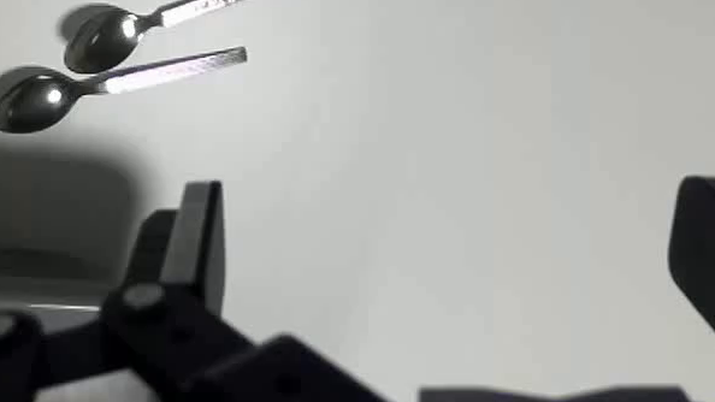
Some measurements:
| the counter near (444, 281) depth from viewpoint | 571 millimeters. |
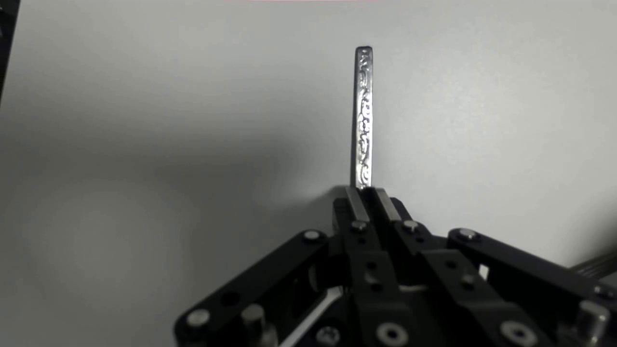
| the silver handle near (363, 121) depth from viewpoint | 166 millimeters. |
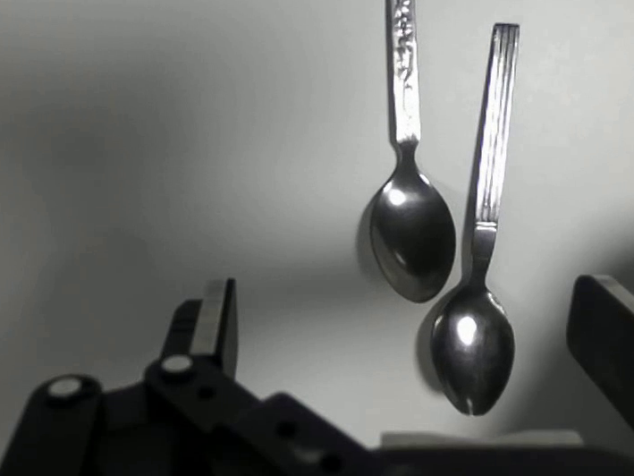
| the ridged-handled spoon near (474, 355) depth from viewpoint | 222 millimeters. |
